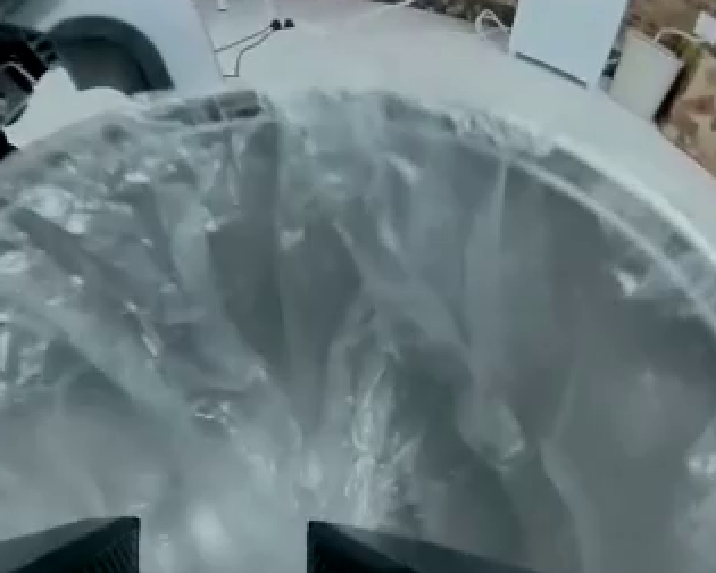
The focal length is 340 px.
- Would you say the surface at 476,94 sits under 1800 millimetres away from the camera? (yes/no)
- yes
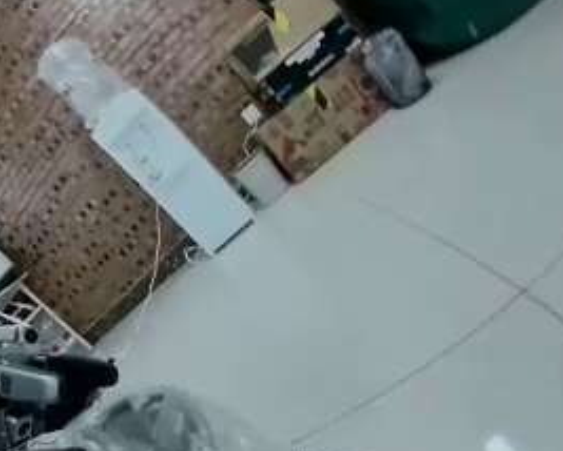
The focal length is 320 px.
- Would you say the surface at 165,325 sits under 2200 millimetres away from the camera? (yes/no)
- yes
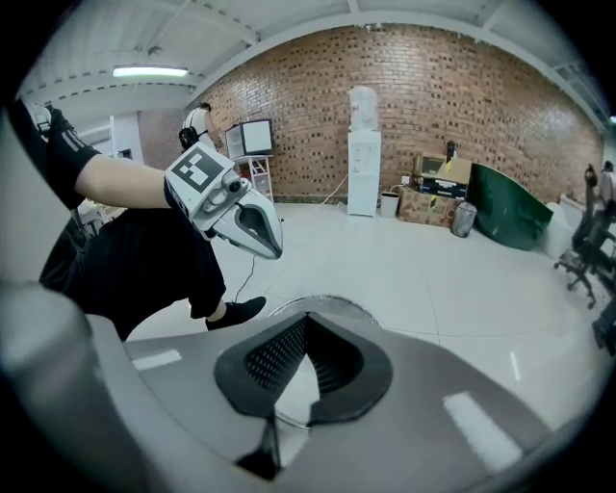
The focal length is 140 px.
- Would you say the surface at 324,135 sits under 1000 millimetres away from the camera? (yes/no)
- no
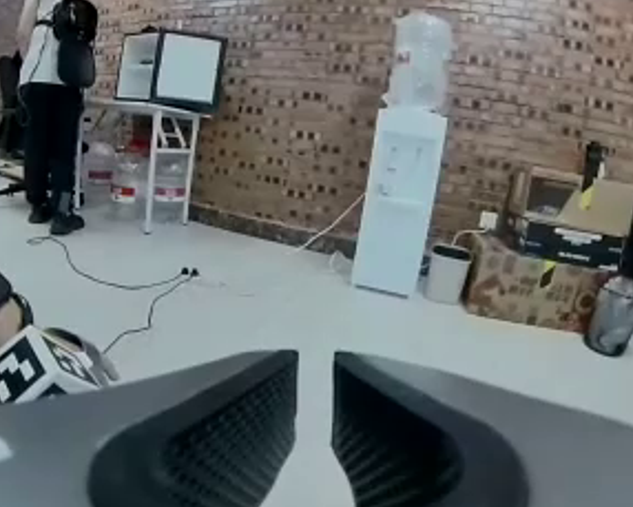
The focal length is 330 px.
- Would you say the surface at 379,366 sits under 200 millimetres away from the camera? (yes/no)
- yes
